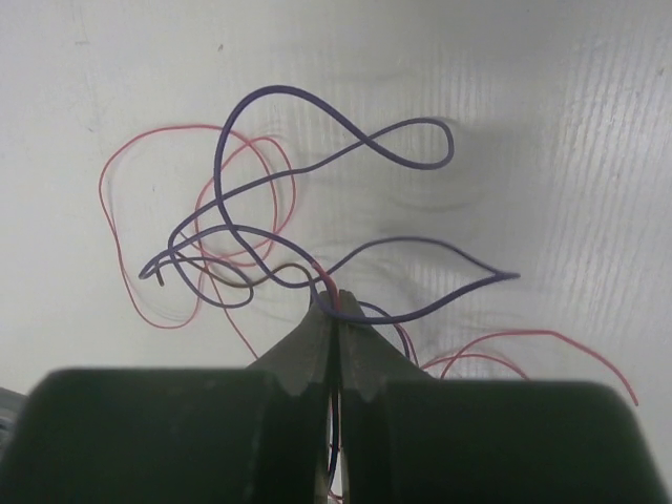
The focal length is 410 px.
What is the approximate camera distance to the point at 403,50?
170mm

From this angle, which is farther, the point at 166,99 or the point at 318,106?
the point at 166,99

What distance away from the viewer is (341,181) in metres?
0.20

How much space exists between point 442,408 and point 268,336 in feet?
0.71

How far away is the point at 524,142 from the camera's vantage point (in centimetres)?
16.5

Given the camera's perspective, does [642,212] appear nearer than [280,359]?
No

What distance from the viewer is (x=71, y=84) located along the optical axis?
0.23 meters

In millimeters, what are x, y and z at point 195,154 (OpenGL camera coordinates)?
(-78, 49, -218)

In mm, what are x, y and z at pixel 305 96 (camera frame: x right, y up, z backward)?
(-17, 69, -188)

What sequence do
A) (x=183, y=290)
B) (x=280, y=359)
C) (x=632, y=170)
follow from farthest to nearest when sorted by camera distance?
(x=183, y=290), (x=632, y=170), (x=280, y=359)

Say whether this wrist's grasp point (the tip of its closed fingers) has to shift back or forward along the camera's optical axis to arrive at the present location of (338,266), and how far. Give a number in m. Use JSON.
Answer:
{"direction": "forward", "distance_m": 0.060}

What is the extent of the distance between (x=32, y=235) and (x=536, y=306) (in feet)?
1.06

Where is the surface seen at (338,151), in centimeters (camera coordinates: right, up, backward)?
(-0.2, 4.4, -19.1)

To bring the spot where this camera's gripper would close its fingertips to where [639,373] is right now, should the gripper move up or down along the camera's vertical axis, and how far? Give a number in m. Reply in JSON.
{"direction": "down", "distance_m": 0.036}

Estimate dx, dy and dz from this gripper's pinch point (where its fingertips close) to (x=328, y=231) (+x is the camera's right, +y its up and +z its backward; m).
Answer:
(-0.006, 0.026, -0.056)

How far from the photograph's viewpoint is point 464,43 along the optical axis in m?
0.16

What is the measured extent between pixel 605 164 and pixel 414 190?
0.240 feet

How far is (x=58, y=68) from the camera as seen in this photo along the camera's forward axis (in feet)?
0.77

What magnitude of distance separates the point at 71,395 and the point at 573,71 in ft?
0.58

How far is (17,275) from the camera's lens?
30.7 cm

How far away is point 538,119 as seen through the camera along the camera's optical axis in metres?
0.16

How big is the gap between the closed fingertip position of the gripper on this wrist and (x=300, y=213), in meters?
0.07

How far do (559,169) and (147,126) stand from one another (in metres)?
0.20

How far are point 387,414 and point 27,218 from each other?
0.34 m

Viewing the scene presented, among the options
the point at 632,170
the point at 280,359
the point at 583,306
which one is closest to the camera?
the point at 280,359

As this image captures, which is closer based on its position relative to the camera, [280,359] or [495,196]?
[280,359]

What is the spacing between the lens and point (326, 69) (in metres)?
0.18
